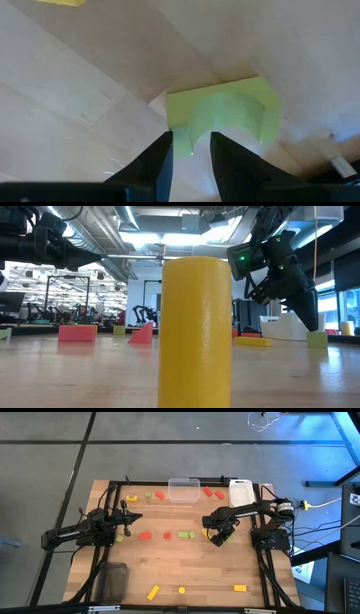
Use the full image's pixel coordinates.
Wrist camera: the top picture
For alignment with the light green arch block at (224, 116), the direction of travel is right.
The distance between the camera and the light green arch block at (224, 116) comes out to 12.9 centimetres.
